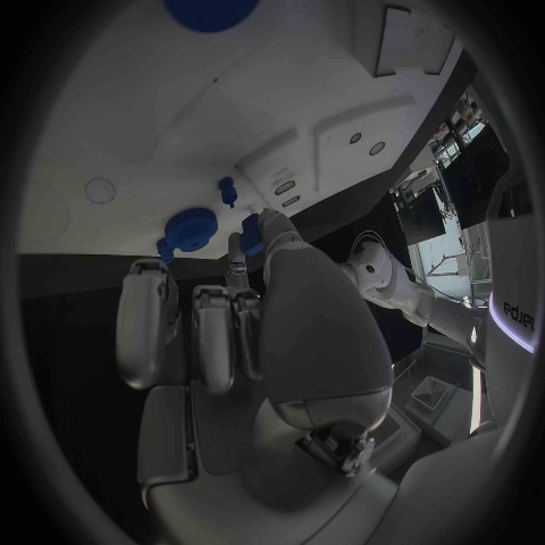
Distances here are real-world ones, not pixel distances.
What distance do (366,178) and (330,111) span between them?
17.9cm

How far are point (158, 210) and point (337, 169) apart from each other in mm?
200

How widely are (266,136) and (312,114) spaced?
3.8cm

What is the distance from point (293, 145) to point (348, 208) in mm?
321

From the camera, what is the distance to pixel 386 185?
29.6 cm

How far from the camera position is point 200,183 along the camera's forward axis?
0.113m

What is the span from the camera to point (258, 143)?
0.332 feet

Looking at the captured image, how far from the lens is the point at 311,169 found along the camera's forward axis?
0.153m

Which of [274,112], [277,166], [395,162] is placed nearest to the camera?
[274,112]

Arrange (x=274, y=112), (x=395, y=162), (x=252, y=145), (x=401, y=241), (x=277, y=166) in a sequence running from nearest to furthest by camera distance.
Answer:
(x=274, y=112) < (x=252, y=145) < (x=277, y=166) < (x=395, y=162) < (x=401, y=241)

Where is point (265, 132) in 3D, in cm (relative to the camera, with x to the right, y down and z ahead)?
(-0.3, -8.1, 9.3)

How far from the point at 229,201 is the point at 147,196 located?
0.231 ft

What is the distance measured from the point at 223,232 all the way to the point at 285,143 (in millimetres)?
144

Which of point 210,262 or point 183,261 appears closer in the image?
point 183,261

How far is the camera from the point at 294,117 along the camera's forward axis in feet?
0.290

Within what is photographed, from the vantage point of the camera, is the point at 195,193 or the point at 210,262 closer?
the point at 195,193

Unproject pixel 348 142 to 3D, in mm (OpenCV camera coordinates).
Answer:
(76, -100, 116)

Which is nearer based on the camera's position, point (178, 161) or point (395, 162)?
point (178, 161)

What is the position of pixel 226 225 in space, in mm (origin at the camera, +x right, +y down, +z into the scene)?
(-59, -51, 204)

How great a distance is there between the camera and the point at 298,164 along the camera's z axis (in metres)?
0.130

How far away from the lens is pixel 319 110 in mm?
86

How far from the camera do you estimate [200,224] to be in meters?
0.145

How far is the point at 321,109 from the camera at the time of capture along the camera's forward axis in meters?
0.086
